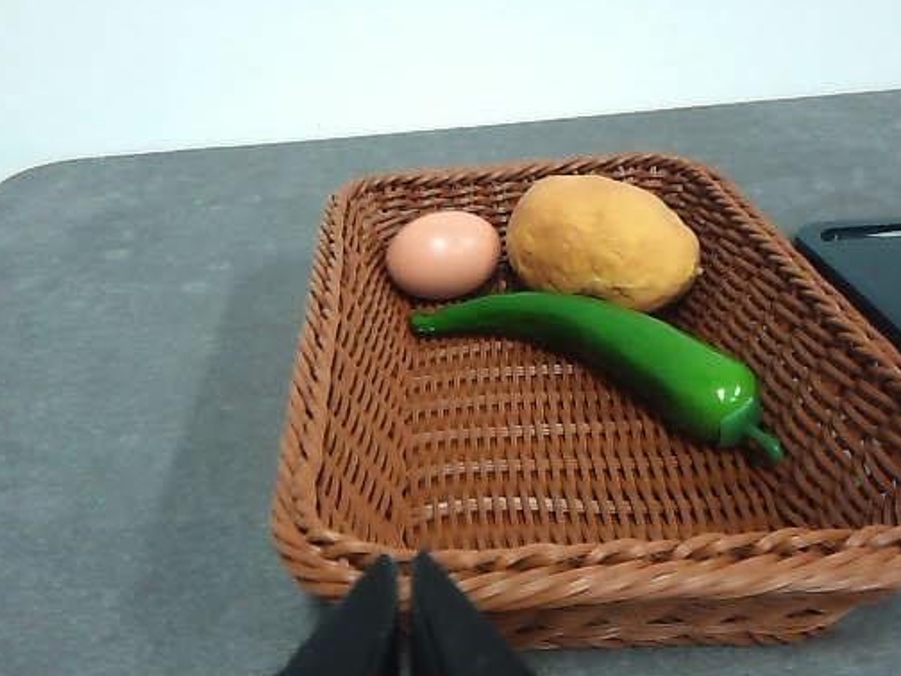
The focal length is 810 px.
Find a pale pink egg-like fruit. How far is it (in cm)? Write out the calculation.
Position in the image: (446, 254)
Edges: (387, 254), (499, 254)
Size in pixels = 499 - 387 = 112 px
Real size ≈ 5.6 cm
Depth = focal length * real size / size in pixels = 810 * 5.6 / 112 = 40.5 cm
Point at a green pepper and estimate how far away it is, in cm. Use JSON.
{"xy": [703, 390], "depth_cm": 29.2}
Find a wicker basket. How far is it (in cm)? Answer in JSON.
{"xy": [589, 524], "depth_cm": 27.9}
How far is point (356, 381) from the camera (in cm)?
29.8
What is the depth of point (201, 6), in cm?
63.9
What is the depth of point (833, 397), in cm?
27.1
